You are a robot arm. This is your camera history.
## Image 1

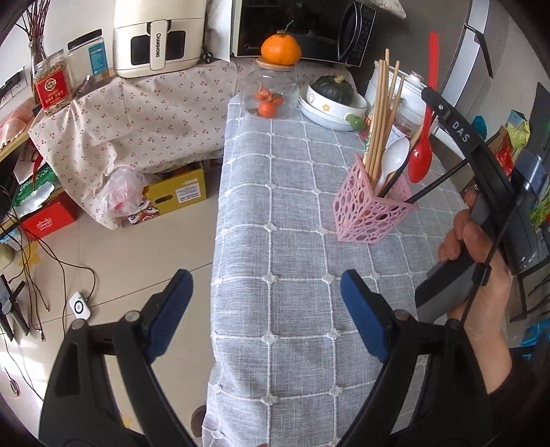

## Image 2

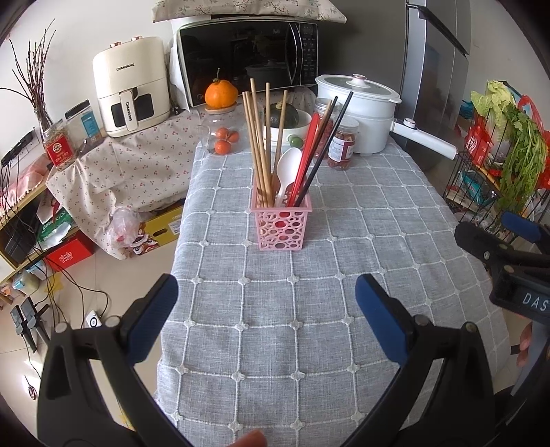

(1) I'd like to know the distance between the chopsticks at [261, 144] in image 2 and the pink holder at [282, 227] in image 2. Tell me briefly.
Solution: Close to 4.5 inches.
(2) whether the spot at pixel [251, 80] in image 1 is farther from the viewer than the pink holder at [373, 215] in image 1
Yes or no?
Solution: yes
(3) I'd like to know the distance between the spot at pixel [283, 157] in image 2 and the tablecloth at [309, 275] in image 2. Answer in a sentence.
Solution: It comes to 6.8 inches.
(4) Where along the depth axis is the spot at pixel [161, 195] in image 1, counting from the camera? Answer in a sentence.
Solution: It's about 21.9 inches away.
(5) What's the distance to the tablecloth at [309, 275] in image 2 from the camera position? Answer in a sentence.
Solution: Its depth is about 11.8 inches.
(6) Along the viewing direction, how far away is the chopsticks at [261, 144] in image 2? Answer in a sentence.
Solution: The chopsticks at [261, 144] in image 2 sits about 10.4 inches away.
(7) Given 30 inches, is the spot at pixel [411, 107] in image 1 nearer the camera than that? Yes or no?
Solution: yes
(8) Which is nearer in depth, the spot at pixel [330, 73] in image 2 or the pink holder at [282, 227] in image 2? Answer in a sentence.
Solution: That would be the pink holder at [282, 227] in image 2.
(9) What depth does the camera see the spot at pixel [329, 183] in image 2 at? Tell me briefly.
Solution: 17.2 inches, roughly.
